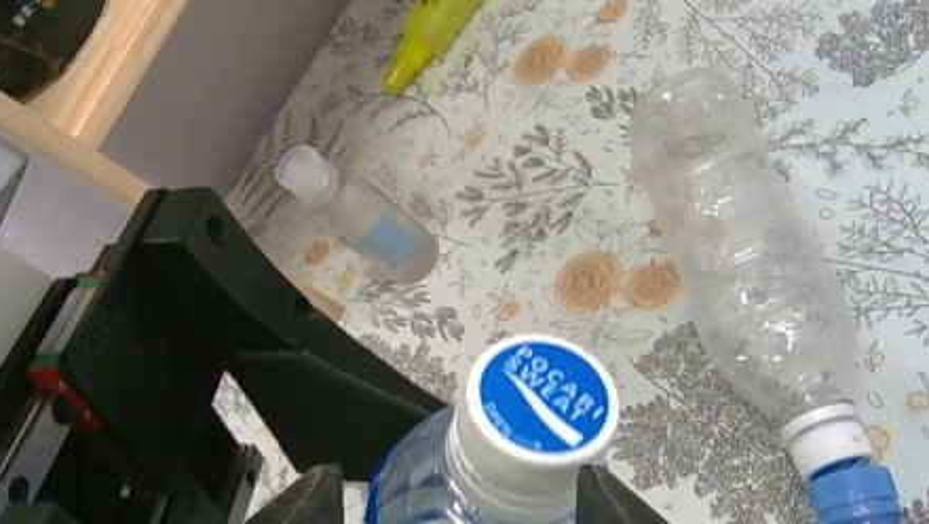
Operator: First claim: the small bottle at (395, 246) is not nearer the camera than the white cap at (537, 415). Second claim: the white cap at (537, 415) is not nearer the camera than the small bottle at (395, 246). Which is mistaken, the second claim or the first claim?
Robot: the second claim
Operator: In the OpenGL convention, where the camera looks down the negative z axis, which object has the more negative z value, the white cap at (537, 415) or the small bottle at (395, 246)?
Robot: the small bottle
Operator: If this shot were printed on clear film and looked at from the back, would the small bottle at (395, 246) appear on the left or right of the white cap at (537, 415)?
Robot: right
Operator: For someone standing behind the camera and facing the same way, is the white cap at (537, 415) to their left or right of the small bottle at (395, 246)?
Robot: right
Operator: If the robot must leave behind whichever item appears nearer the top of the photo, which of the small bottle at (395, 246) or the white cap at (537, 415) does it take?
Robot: the white cap
